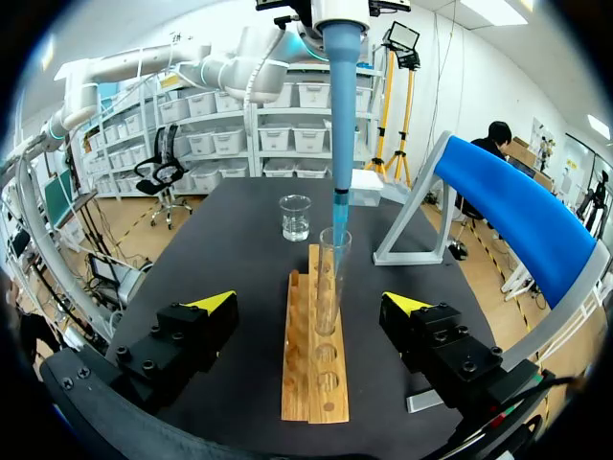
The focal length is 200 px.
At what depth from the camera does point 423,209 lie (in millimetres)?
2127

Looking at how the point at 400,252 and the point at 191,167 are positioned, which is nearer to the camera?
the point at 400,252

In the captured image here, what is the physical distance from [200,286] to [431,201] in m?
2.642

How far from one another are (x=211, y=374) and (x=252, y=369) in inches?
2.44

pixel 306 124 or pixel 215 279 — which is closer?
pixel 215 279

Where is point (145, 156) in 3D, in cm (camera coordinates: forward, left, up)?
(178.0, 205.4, 83.0)

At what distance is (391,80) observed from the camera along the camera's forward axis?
1.261 m

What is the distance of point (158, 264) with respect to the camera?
348 mm

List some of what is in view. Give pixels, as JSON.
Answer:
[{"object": "test tube", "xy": [330, 288]}, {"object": "blue-topped stand", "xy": [517, 220]}]

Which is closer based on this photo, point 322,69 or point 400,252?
point 400,252

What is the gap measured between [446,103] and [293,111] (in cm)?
192.1

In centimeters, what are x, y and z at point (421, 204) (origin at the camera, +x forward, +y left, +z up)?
(221.6, -137.0, 23.4)

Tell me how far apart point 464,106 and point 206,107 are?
9.979 ft

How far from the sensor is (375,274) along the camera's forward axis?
0.363 metres

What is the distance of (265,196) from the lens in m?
0.603

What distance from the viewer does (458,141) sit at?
0.704 feet

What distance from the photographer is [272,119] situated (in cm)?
197.3

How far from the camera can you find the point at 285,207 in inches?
16.32
